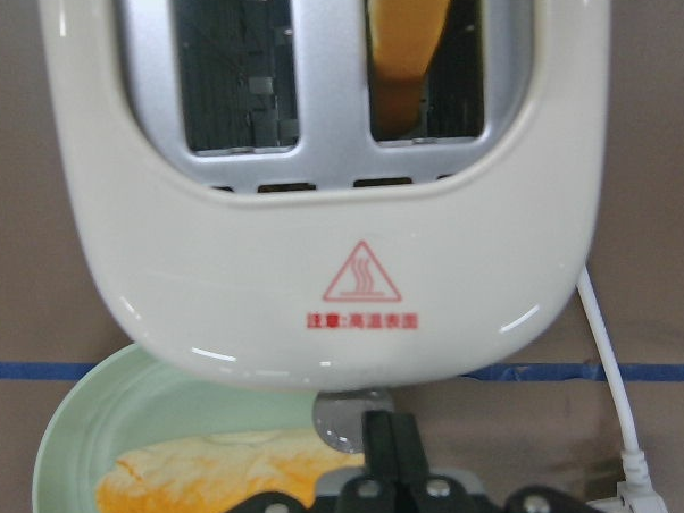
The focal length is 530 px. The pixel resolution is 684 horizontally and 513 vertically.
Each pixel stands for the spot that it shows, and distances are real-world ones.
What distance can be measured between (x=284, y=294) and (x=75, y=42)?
0.070 metres

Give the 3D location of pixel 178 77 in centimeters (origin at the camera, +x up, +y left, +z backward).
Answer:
(4.0, 3.6, -11.8)

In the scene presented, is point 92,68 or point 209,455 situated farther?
point 209,455

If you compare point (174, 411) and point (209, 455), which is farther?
point (174, 411)

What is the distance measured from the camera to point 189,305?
122 millimetres

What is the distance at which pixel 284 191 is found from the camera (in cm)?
12.0

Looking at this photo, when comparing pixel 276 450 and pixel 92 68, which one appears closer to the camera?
pixel 92 68

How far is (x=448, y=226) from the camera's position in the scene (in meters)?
0.116

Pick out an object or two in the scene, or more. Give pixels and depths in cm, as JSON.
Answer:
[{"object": "red warning label", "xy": [361, 275], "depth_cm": 11.8}, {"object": "round grey knob", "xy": [340, 414], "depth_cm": 15.1}]

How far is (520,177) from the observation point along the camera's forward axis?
0.375ft

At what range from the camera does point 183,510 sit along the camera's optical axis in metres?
0.249

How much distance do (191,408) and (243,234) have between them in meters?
0.196

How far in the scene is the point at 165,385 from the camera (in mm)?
281

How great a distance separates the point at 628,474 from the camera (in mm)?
279

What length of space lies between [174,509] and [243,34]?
0.214 meters

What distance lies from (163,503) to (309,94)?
0.218 m

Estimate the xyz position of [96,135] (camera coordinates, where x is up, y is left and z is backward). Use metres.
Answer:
(0.027, 0.054, -0.117)

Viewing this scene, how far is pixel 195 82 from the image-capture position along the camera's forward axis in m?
0.128
